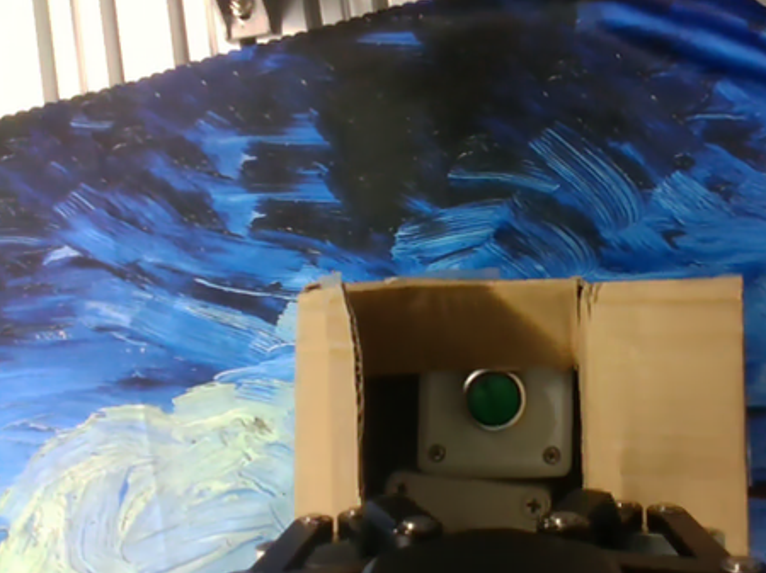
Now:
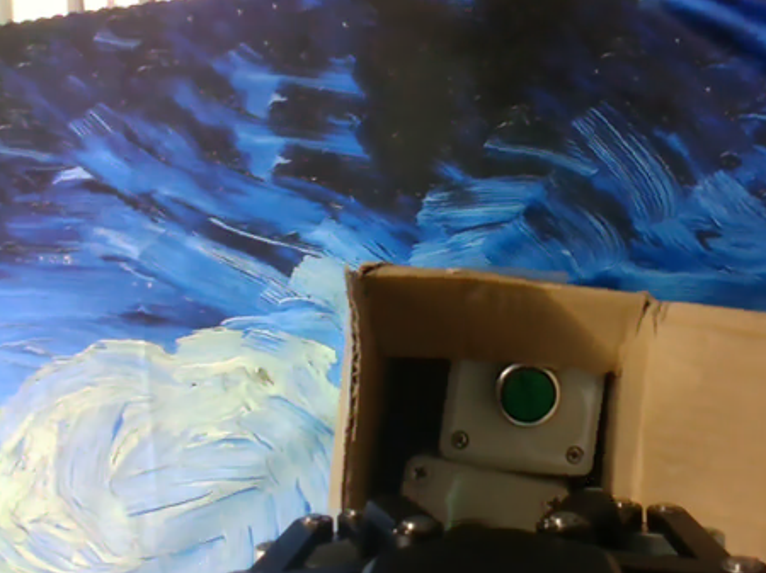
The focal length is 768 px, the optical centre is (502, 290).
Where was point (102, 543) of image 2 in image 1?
out of view
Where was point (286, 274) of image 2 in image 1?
[272, 323]
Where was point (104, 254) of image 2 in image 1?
[97, 325]
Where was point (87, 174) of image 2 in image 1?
[75, 251]
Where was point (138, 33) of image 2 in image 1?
[111, 114]
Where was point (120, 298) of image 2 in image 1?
[115, 366]
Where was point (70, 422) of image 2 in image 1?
[77, 493]
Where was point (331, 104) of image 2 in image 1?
[298, 157]
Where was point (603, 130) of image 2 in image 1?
[559, 147]
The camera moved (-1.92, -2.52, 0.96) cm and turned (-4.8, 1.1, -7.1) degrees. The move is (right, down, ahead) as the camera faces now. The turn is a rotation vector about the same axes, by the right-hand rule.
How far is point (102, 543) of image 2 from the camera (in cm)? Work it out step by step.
Same point in image 1: out of view, so can't triangulate
Estimated depth ≈ 42.1 cm
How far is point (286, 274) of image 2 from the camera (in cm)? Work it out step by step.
Same point in image 1: (272, 323)
Lens distortion: small
Corrected for the turn = (272, 323) rotated by (4.8, -1.1, 7.1) degrees = (257, 229)
Disparity in y = 229 − 274 = -45 px
Pixels from centre = 229 − 290 = -61 px
Depth = (focal length × move down − pixels from centre × move ahead) / disparity = (768 × (-2.52) − (-61) × 0.96) / (-45) = (-1935.36 − (-58.56)) / (-45) = -1876.8 / (-45) = 41.7 cm
